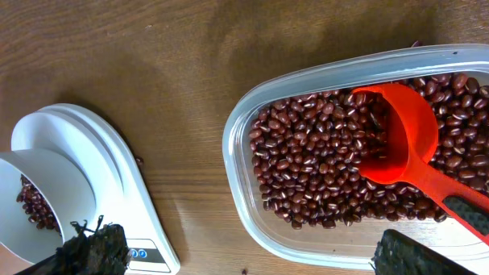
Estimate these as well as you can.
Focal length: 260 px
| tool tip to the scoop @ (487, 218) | 3 inches. |
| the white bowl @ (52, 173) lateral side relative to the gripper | Left. |
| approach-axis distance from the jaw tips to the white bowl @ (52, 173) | 5 inches. |
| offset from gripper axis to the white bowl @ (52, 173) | Left 7 inches, then down 2 inches. |
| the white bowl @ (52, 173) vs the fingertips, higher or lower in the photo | Higher. |
